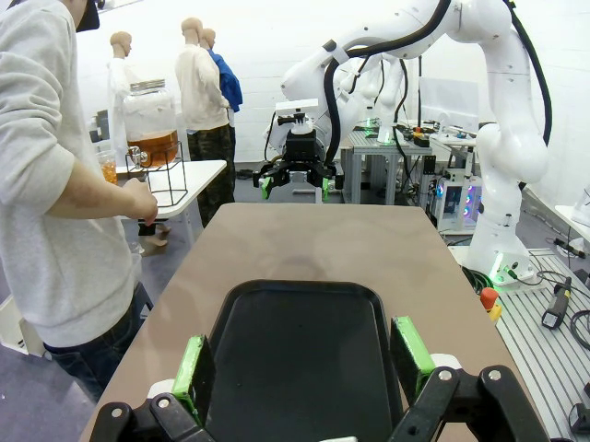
<question>Distance of point (174,237) relative to point (135,243)? Use meters.</question>
<answer>0.38</answer>
<question>Checking: how far is point (410,194) from point (116,286)? Use meters.</question>
<answer>2.52</answer>
<question>Between point (563,302) and point (362,171), what's the distance? Use meters.</question>
<answer>2.73</answer>
<question>Which has the larger depth value, point (135,243) or point (34,392)?</question>
<answer>point (135,243)</answer>
